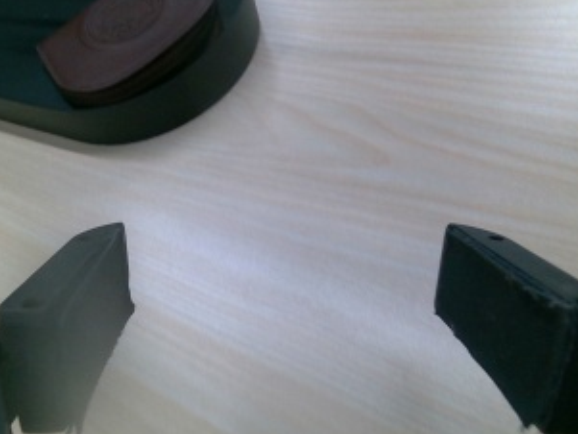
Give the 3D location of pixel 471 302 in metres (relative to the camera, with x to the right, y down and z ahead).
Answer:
(0.038, 0.018, 0.091)

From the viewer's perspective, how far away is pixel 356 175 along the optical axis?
196 mm

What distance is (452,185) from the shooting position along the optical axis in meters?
0.188

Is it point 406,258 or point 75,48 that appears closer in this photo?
point 406,258

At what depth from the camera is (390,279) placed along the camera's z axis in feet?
0.564

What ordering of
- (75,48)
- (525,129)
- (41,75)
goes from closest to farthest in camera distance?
(525,129) → (75,48) → (41,75)

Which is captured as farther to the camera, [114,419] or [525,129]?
[525,129]

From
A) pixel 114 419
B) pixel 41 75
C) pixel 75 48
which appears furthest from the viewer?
pixel 41 75

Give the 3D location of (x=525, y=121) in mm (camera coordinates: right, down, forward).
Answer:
(104, -42, 197)

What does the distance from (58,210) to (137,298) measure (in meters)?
0.075

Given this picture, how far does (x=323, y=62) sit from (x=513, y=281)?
0.183m

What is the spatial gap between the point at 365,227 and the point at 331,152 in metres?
0.043

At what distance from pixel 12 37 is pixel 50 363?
0.333 m

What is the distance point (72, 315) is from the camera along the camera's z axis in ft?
0.218

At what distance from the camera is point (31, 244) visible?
0.671 feet

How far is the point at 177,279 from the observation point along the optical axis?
18.4cm

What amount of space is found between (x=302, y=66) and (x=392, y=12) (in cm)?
6.1

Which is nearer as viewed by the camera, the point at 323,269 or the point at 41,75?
the point at 323,269

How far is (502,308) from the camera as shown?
8.2cm

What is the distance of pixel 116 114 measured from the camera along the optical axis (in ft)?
0.673

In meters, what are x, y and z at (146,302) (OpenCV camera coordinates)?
(-0.064, 0.038, 0.180)

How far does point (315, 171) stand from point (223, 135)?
5.5 cm

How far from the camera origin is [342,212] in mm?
189
